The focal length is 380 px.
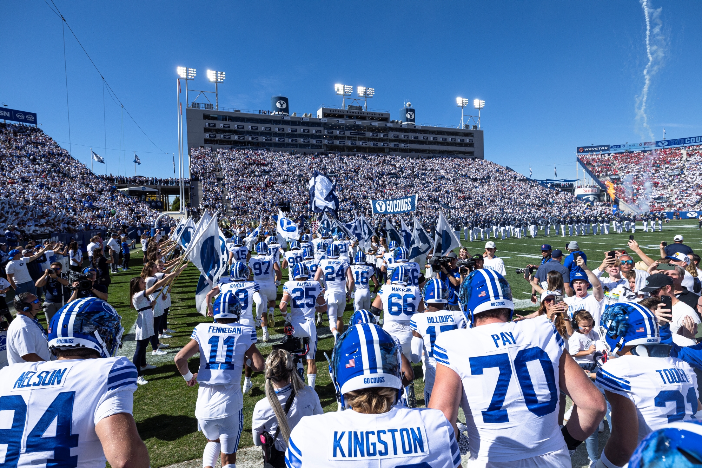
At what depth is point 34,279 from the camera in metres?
12.1

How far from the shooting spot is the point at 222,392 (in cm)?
363

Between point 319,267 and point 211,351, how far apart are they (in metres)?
5.46

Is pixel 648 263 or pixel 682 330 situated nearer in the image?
pixel 682 330

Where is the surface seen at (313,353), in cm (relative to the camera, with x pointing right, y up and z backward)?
(-62, -199, -631)

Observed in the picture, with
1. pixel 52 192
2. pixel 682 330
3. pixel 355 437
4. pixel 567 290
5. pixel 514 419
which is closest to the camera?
pixel 355 437

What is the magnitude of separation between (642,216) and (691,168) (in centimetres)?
3903

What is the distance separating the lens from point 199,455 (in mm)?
4328

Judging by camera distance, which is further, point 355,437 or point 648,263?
point 648,263

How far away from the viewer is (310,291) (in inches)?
257

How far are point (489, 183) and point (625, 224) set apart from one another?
95.3ft

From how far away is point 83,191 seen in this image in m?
32.8

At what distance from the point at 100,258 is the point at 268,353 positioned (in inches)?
254

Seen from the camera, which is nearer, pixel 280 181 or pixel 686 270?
pixel 686 270

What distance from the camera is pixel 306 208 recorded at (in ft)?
144

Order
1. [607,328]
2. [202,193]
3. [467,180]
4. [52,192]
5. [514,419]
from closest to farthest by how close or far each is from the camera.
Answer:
[514,419]
[607,328]
[52,192]
[202,193]
[467,180]

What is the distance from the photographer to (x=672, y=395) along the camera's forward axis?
2188mm

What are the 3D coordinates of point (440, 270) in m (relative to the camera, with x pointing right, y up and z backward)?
(1.75, -0.72, -7.41)

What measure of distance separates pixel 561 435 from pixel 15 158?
1754 inches

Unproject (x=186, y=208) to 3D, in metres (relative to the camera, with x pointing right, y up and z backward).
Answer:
(-18.75, 2.92, -43.00)

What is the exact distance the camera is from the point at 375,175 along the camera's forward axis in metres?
59.4

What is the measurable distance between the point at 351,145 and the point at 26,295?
2716 inches

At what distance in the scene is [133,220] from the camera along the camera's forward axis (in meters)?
32.6
